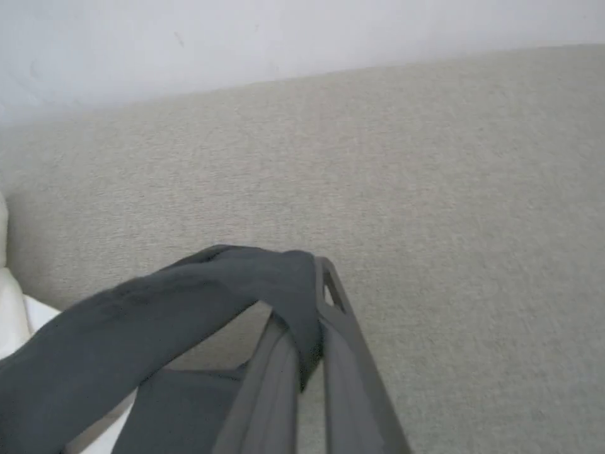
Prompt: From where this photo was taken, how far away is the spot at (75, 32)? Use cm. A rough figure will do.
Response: 39 cm.

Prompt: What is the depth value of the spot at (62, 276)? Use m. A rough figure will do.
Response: The spot at (62, 276) sits about 0.24 m away.

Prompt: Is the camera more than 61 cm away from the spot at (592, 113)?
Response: No

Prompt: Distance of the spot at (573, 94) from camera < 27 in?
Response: Yes

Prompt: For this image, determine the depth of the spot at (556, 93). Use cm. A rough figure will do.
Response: About 29 cm from the camera.

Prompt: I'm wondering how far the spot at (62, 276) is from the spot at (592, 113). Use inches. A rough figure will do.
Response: About 19 in, straight-line.

